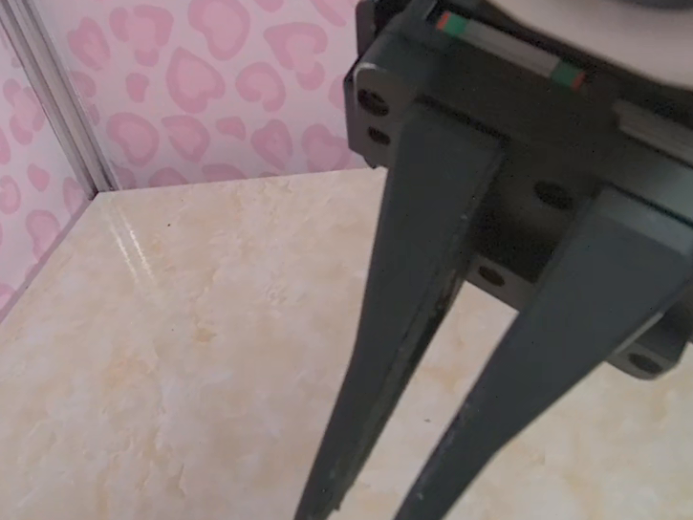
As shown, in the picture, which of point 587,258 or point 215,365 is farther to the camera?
point 215,365

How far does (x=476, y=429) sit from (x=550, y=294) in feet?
0.085

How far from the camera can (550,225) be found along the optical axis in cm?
13.5

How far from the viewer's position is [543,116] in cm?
12.4

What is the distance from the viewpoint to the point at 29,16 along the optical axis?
0.710m

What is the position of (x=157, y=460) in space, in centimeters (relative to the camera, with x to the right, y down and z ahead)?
(-14.3, 14.0, 47.0)

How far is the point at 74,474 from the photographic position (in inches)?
18.67

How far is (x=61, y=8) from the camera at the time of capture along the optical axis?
2.352ft

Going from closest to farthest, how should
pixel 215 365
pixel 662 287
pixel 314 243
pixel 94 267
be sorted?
pixel 662 287 → pixel 215 365 → pixel 314 243 → pixel 94 267

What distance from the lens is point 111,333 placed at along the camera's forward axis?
1.942 feet

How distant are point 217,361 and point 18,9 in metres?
0.462

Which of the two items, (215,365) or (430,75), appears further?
(215,365)

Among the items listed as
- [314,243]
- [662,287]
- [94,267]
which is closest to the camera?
[662,287]

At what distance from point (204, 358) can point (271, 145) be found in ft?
1.061

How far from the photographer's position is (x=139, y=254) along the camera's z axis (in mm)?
678

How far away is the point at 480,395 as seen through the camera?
0.117 metres

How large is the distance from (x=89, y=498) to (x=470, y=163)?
434 millimetres

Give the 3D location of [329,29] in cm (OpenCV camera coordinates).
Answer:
(-2.2, -23.2, 69.2)

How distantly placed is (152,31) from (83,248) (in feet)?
0.805

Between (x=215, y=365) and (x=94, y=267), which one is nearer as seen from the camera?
(x=215, y=365)

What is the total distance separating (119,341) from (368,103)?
50.3 centimetres

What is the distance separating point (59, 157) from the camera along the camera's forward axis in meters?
0.787

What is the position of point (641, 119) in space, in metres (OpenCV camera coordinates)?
(0.054, -0.024, 0.123)
